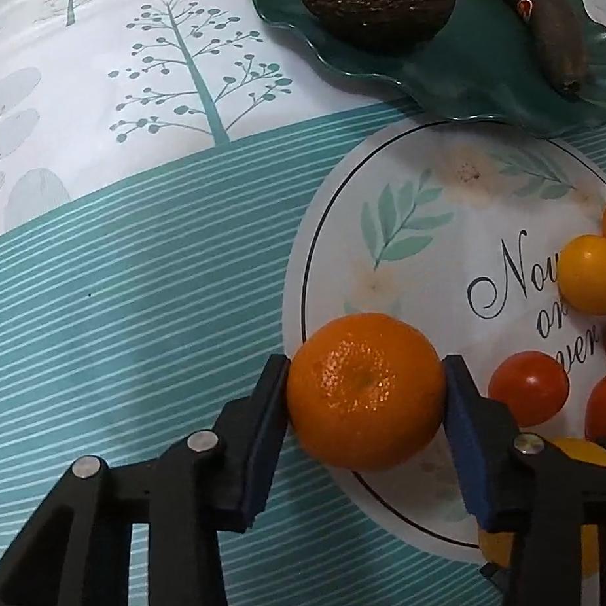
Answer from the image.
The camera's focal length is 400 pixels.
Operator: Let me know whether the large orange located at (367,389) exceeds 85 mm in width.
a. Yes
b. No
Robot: b.
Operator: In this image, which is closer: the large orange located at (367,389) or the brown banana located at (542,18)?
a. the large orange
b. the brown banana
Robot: a.
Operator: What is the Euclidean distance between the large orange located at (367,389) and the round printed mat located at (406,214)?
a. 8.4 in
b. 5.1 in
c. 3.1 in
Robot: c.
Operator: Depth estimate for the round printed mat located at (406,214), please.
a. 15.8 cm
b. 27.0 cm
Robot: a.
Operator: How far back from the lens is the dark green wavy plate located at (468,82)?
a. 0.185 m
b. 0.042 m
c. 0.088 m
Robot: a.
